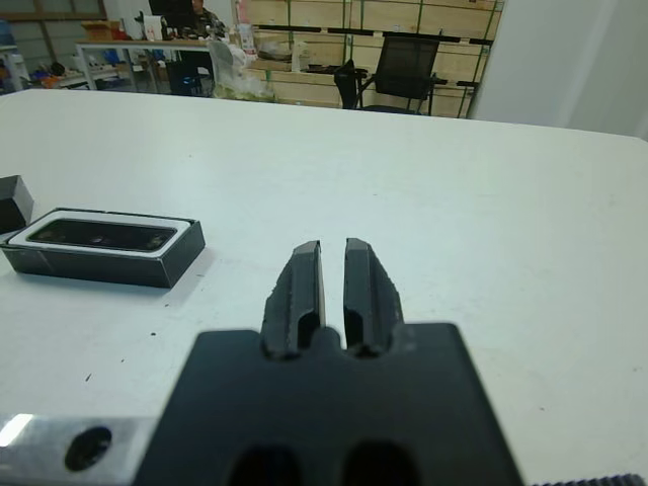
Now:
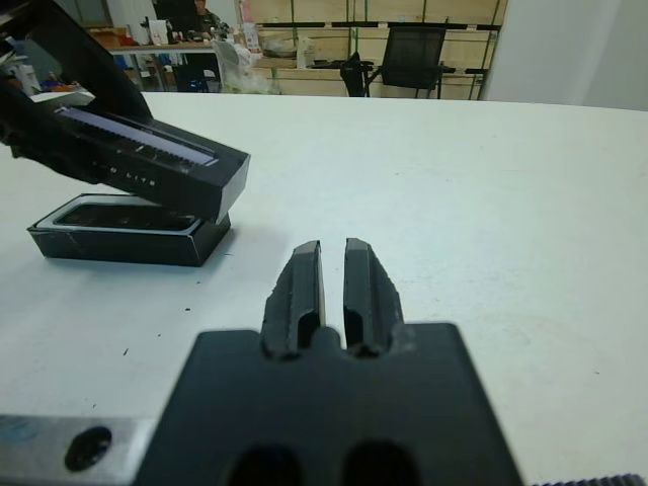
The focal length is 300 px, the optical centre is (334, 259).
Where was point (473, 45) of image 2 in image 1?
[465, 58]
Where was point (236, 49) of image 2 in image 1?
[231, 49]
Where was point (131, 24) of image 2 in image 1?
[125, 18]
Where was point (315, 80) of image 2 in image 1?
[309, 84]
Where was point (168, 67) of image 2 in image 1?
[161, 62]
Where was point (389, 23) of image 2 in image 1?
[384, 33]
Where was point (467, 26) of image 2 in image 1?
[460, 40]
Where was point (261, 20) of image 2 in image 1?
[257, 22]
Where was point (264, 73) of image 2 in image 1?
[258, 75]
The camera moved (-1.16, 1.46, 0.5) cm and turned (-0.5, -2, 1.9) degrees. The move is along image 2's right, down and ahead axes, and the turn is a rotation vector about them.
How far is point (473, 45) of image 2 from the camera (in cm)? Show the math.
Same point in image 1: (465, 58)
Lens distortion: small
Without the rotation = (465, 58) rotated by (0.5, 2, -1.9) degrees = (472, 46)
Shift in x = 472 - 473 = -1 px, too small to triangulate
Depth: about 212.6 cm
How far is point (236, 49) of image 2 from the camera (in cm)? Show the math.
Same point in image 1: (231, 49)
Lens distortion: small
Without the rotation = (231, 49) rotated by (0.5, 2, -1.9) degrees = (235, 51)
Shift in y = 51 - 49 = 2 px, too small to triangulate
Depth: about 225.8 cm
